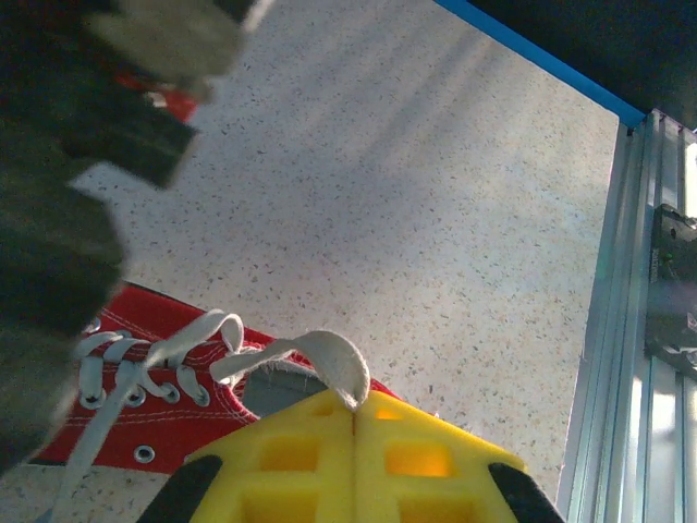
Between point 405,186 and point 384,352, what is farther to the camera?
point 405,186

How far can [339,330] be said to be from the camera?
268mm

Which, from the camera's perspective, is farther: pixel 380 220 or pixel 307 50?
pixel 307 50

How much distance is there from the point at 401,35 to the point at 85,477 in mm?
496

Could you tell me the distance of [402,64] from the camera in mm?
451

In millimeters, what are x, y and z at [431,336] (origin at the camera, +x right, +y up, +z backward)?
(56, -51, -287)

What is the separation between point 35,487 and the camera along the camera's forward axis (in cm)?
18.5

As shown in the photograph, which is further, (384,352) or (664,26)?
(664,26)

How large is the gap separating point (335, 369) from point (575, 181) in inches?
17.39

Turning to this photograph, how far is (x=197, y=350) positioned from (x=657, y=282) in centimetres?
40.4

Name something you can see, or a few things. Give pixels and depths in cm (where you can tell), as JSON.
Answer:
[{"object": "shoe", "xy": [162, 405], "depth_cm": 17.0}, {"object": "white lace", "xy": [316, 352]}]

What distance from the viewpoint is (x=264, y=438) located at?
0.070m

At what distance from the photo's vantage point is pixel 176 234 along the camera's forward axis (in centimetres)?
26.8

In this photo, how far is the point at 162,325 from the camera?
0.663 feet

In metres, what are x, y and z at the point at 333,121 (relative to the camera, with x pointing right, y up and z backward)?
(-0.013, 0.122, -0.370)

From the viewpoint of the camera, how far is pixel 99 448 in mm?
160

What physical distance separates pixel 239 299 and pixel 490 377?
17.3cm

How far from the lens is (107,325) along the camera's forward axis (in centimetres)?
19.3
